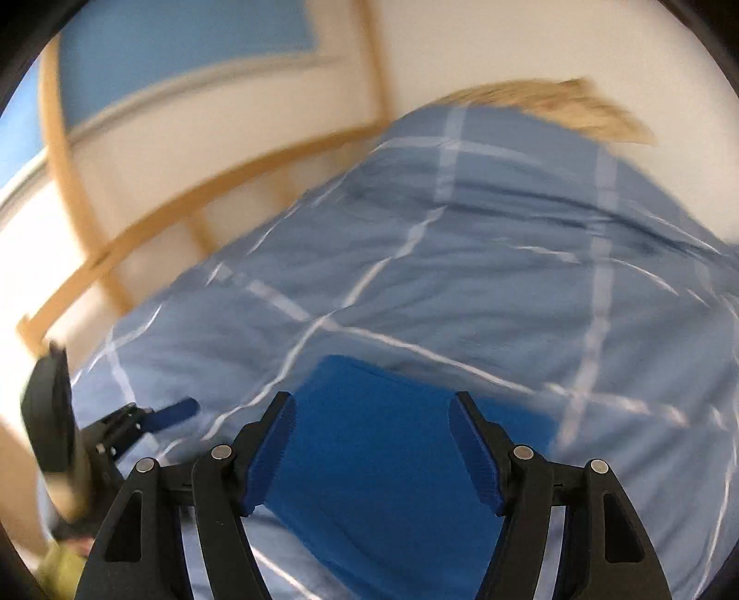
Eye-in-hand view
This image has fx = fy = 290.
**Depth estimate for the surface at 546,380, please.**
around 23.6 cm

**what depth is the surface at 502,463 at**
around 6.9 cm

**Give me the depth of the surface at 170,370.**
around 33.6 cm

**Distance of the surface at 470,296 from the lens?**
around 33.9 cm

**Looking at this photo, what's the depth of the curved wooden bed rail at 202,192?**
around 56.4 cm

**Which is further into the scene, the surface at 497,171 or the surface at 190,131?**
the surface at 190,131

**Can you tell how far the surface at 347,303 is from the camera?**
around 38.3 cm

